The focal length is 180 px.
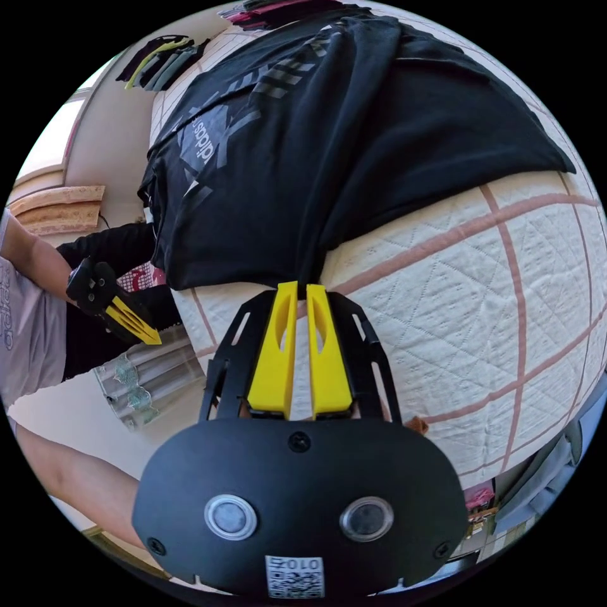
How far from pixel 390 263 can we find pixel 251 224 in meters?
0.14

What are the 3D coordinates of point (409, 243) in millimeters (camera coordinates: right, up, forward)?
(88, 54, 127)

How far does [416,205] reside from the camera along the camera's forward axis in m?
0.11

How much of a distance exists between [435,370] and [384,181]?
0.582 ft

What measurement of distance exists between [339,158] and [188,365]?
1454 millimetres

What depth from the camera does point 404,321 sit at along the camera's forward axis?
0.14 meters

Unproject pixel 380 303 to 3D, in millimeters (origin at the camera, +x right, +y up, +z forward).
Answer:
(69, 5, 149)

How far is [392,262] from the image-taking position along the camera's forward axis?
0.14 metres

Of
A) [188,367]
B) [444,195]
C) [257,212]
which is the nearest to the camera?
[444,195]

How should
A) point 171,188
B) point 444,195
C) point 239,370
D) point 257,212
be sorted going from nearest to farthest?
point 239,370 → point 444,195 → point 257,212 → point 171,188

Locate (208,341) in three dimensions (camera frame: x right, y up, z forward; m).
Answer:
(-0.157, -0.053, 0.263)

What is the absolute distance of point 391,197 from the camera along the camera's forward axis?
0.12 metres

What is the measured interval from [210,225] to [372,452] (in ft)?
0.81

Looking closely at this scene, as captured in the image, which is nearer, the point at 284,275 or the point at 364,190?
the point at 364,190

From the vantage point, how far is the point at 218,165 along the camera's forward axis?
6.21 inches

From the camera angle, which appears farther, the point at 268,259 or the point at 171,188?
the point at 171,188

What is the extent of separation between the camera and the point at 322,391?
64 millimetres

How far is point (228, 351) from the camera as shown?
0.254 ft

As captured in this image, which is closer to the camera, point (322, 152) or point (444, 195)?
point (444, 195)

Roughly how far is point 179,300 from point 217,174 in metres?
0.24

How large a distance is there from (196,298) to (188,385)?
1.23 metres

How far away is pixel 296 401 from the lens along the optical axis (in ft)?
0.71

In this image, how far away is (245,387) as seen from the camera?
0.06 m
